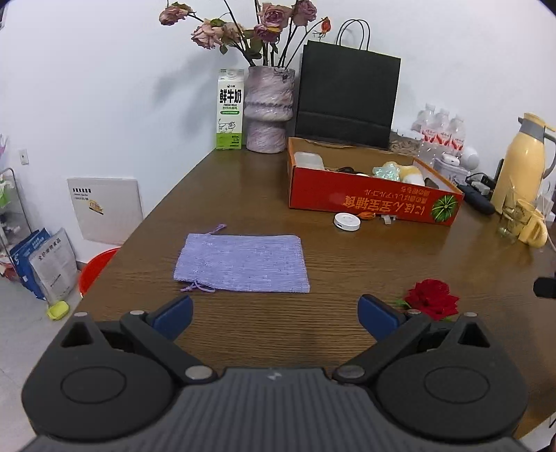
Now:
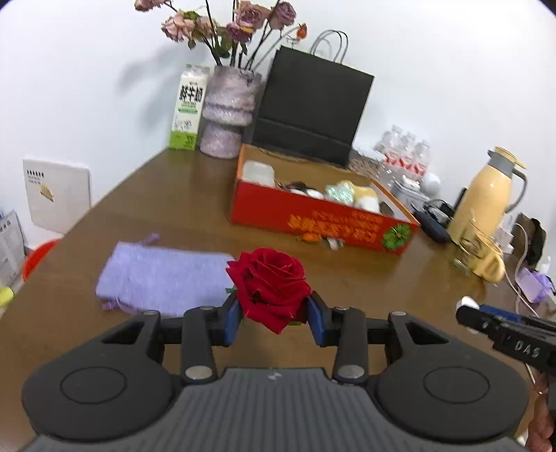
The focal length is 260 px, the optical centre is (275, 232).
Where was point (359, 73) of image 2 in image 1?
[386, 57]
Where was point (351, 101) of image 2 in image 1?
[383, 85]
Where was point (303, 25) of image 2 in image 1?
[326, 19]
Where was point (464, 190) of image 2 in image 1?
[502, 161]
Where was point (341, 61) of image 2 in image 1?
[367, 48]
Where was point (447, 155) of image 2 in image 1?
[481, 128]
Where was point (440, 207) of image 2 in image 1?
[481, 180]
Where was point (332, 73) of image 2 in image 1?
[361, 60]
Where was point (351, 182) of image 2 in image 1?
[395, 162]
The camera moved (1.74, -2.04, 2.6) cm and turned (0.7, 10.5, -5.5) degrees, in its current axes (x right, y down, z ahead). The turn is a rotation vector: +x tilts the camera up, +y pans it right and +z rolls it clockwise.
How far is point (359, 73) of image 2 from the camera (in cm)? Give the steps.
Match in image 1: (386, 57)
Lens distortion: too large to triangulate
Estimated depth ≈ 53.6 cm
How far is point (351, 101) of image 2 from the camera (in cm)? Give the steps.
Match in image 1: (383, 85)
Lens distortion: too large to triangulate
Estimated depth ≈ 57.3 cm
